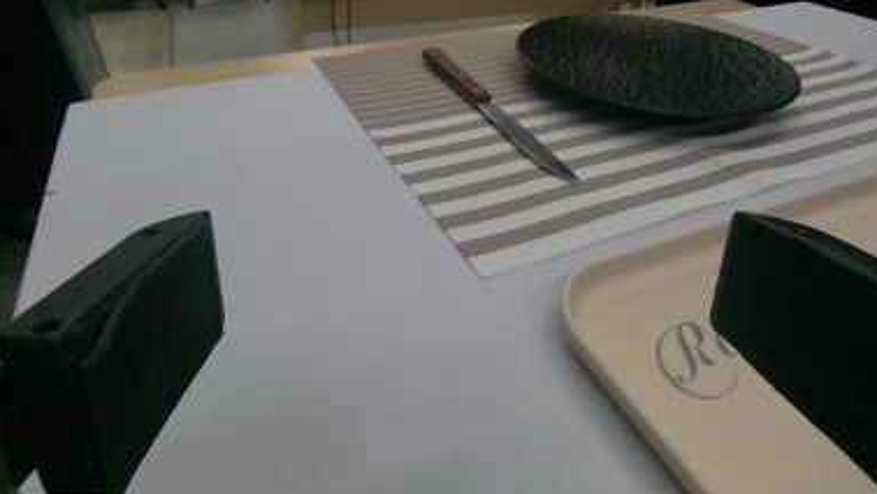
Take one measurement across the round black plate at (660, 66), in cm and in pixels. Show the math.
Actual size ≈ 20.3 cm
Opposite edges: (517, 43), (799, 90)
Size in the image = sqrt((799 - 517)^2 + (90 - 43)^2) = 286 px
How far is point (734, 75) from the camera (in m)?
0.394
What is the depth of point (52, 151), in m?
1.183
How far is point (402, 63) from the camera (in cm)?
43.3
